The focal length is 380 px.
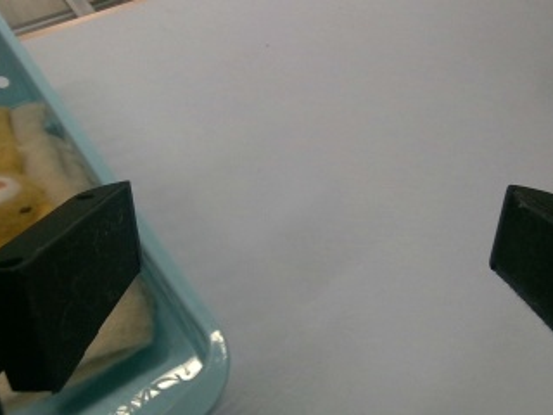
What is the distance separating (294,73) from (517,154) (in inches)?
7.69

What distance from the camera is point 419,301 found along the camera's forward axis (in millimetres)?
223

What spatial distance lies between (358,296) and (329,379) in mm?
51

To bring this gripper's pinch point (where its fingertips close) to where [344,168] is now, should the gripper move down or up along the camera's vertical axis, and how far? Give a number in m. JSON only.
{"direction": "up", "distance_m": 0.035}

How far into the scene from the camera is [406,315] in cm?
21.8

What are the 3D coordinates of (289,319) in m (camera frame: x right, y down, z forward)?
(0.008, 0.064, 0.214)

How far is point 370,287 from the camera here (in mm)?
227

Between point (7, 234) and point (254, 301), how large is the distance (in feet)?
0.420

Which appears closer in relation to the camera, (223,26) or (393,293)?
(393,293)

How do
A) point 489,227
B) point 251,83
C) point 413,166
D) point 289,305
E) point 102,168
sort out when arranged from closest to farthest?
point 102,168, point 289,305, point 489,227, point 413,166, point 251,83

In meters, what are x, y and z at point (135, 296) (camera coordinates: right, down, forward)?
(-0.068, 0.043, 0.183)

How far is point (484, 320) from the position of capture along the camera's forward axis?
0.218 m

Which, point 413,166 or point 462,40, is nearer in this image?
point 413,166

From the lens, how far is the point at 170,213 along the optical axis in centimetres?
24.8

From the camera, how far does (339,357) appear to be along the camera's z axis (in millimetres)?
204

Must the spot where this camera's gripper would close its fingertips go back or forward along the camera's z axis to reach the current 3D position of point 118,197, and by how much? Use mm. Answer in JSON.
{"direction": "back", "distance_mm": 27}

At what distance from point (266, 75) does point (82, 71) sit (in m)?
0.157

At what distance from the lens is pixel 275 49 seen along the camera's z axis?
34.8cm

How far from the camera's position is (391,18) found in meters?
0.382

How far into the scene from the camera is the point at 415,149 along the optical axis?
0.287 m

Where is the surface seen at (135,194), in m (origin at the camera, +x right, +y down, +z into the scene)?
(-0.095, -0.009, 0.256)

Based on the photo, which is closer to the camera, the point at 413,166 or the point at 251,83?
the point at 413,166

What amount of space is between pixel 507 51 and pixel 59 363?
0.431 metres

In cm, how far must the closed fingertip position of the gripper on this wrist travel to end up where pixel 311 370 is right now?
12.0

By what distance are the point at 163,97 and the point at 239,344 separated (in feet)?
0.678

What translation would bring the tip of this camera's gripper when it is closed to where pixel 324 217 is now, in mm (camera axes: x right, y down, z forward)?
(17, 0, 141)

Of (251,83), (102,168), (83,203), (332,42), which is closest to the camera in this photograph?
(83,203)
